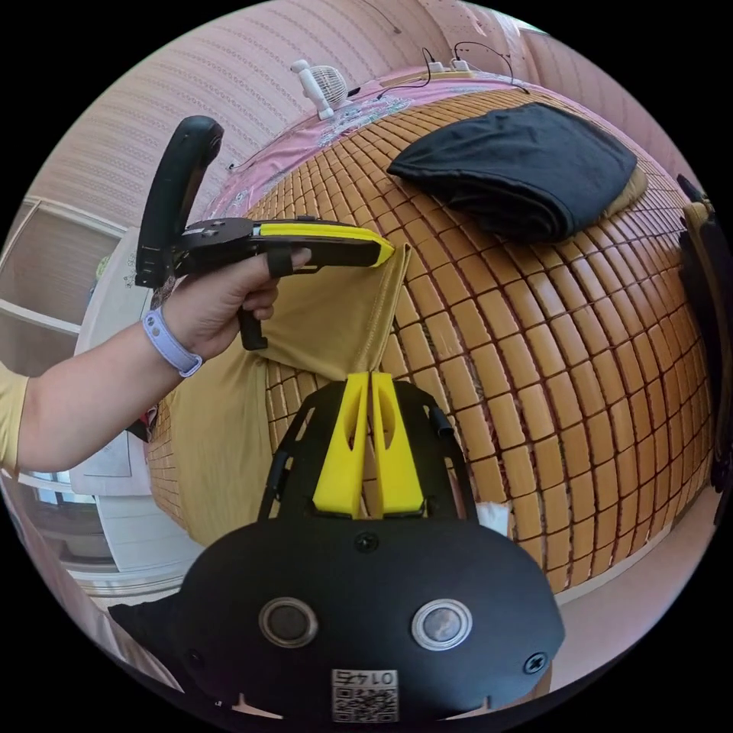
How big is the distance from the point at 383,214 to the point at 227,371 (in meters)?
0.321

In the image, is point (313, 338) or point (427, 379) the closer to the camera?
point (427, 379)

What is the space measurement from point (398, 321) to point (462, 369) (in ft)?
0.222

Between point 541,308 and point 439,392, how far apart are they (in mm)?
105

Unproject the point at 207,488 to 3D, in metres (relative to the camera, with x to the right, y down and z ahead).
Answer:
(-0.303, 0.217, 0.301)

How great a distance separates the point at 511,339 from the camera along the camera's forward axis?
135 millimetres

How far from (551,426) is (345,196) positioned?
366 mm

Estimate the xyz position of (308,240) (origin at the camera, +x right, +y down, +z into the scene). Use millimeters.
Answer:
(-41, -93, 129)

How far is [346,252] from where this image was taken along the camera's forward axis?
0.488 ft

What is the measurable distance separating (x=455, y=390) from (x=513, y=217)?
138 millimetres

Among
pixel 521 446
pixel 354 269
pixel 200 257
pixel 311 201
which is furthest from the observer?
pixel 311 201

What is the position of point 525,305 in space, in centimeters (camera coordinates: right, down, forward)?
(12.1, -5.1, 13.2)

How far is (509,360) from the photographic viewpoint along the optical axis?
13.4cm

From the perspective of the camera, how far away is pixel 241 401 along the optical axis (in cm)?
27.0

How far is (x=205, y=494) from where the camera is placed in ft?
0.995

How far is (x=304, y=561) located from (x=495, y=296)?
188 millimetres

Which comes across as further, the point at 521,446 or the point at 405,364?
the point at 405,364

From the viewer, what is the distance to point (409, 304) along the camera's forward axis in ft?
0.579

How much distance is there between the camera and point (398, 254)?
0.187 m

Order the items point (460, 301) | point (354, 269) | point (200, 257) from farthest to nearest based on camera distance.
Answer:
point (354, 269) > point (460, 301) > point (200, 257)

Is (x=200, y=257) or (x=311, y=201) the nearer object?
(x=200, y=257)

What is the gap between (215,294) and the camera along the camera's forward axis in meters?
0.121

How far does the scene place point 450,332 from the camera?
15.7cm
